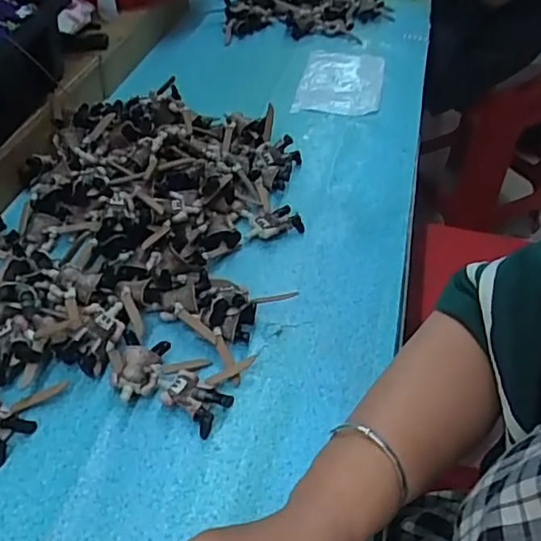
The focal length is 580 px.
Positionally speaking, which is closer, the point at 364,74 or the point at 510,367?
the point at 510,367

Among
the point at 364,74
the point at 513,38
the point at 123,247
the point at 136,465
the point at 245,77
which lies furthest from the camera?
the point at 513,38

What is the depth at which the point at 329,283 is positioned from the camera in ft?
1.837

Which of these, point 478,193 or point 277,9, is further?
point 478,193

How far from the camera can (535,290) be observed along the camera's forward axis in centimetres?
37.2

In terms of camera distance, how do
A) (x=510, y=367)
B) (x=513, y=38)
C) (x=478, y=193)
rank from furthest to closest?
(x=478, y=193)
(x=513, y=38)
(x=510, y=367)

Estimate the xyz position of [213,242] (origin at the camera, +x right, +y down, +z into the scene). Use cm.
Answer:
(-5.7, -2.8, 57.8)

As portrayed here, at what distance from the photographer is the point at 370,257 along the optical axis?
59.1 centimetres

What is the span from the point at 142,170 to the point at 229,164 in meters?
0.093

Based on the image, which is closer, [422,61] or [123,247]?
[123,247]

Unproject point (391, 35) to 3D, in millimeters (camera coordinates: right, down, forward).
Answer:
(214, -417, 1026)

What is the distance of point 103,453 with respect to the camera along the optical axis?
1.387 feet

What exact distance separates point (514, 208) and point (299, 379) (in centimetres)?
150.3

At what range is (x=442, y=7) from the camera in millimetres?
1158

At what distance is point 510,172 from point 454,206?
0.180 m

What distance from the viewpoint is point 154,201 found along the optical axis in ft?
1.875

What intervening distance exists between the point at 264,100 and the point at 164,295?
0.646 metres

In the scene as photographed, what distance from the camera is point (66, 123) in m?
0.691

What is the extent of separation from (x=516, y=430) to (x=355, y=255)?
253 mm

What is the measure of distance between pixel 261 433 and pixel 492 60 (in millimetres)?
1127

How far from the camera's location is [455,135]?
1.983 metres

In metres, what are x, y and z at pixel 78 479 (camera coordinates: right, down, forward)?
(-0.135, 0.147, 0.408)

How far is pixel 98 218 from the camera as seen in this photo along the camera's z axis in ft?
1.907
